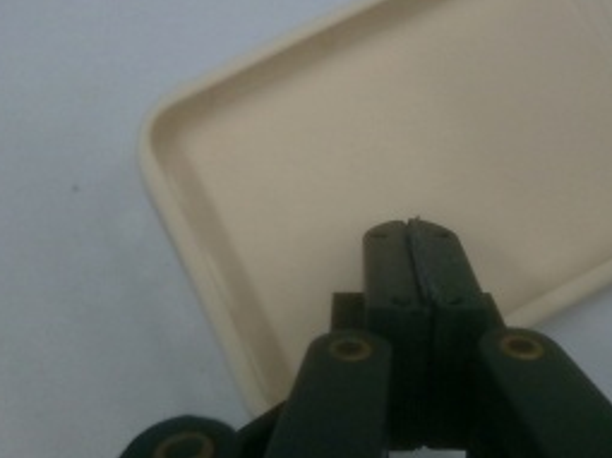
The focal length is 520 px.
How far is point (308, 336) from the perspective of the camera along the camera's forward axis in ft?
0.372

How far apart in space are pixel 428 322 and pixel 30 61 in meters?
0.122

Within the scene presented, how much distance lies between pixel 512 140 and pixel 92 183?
0.099 meters

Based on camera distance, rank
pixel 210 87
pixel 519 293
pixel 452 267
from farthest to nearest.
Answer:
1. pixel 210 87
2. pixel 519 293
3. pixel 452 267

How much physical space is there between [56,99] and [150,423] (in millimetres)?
81

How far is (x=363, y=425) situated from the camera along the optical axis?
0.054 m

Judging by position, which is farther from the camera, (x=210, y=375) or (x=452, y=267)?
(x=210, y=375)

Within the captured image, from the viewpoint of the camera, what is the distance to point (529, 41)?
12.4cm

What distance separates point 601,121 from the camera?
0.384ft

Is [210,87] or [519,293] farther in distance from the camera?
[210,87]

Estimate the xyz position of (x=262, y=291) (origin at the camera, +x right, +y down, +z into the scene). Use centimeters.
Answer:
(-0.9, 1.4, 11.7)

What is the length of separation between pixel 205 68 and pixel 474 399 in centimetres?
10.1

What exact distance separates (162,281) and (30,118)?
0.177ft

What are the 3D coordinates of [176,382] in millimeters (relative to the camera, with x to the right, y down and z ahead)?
(-27, 33, 115)

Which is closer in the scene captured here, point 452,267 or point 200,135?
point 452,267

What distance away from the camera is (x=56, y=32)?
13.9 centimetres

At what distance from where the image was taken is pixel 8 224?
12.8 centimetres

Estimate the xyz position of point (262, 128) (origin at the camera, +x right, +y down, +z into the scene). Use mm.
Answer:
(-10, -24, 126)

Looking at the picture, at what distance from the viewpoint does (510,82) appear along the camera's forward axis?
122mm

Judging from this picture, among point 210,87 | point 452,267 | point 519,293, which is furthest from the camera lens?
point 210,87

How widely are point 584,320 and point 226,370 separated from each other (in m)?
0.078

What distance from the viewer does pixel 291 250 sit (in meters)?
0.118

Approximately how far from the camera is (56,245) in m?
0.126
